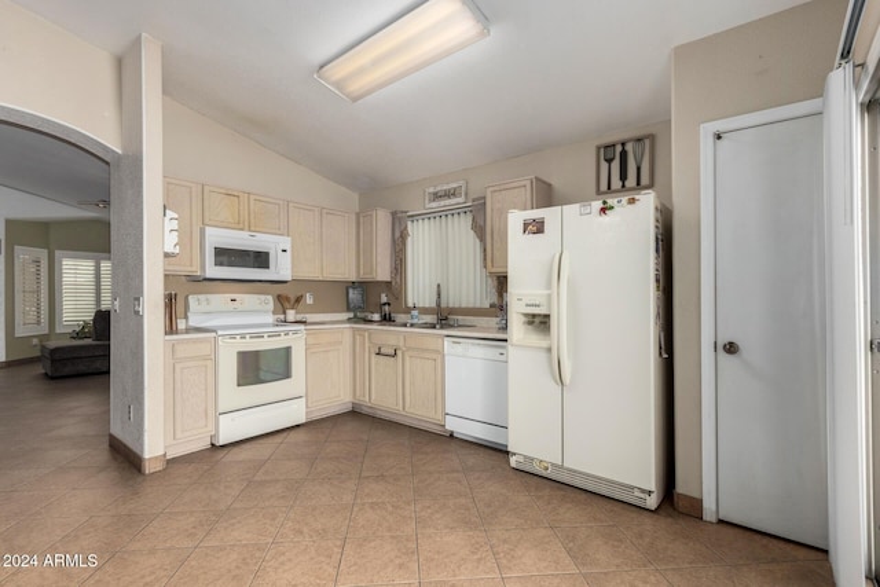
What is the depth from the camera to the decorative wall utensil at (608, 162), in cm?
315.6
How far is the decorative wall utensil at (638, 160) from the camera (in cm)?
302.3
